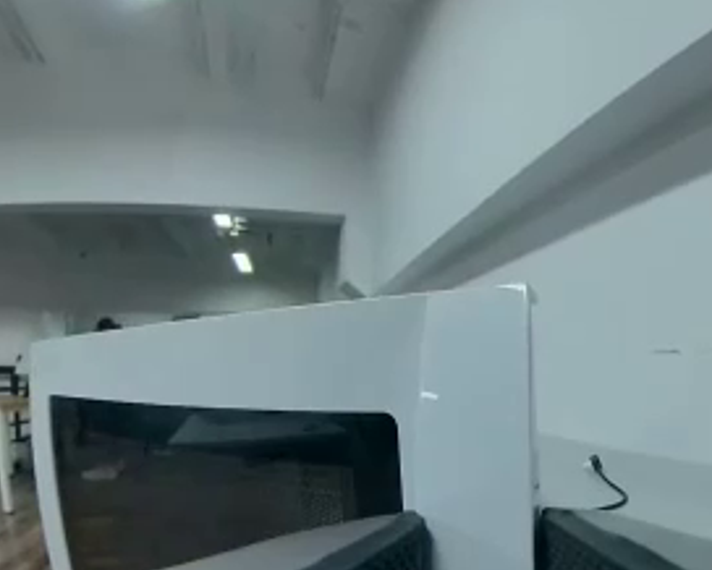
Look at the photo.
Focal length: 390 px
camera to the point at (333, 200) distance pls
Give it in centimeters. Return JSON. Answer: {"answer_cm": 302.5}
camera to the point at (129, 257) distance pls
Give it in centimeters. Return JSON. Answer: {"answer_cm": 548.8}
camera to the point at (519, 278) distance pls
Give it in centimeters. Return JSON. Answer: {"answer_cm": 122.3}
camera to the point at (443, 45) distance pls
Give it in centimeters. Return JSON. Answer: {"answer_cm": 163.9}
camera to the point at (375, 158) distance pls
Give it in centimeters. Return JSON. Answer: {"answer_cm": 290.2}
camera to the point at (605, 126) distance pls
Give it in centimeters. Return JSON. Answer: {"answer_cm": 71.1}
